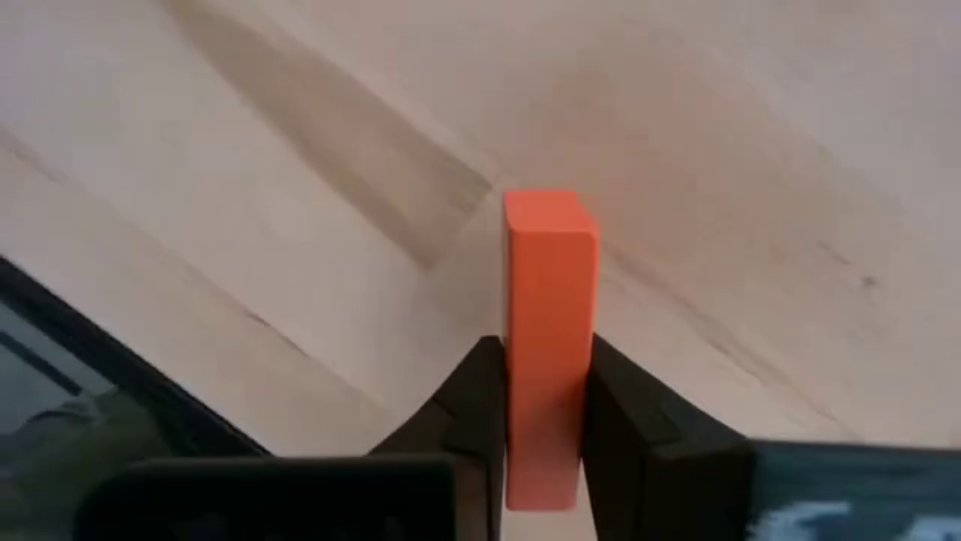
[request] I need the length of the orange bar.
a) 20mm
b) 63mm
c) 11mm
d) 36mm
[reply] b
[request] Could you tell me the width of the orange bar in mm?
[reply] 14mm
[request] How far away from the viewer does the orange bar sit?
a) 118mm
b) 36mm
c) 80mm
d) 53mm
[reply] c
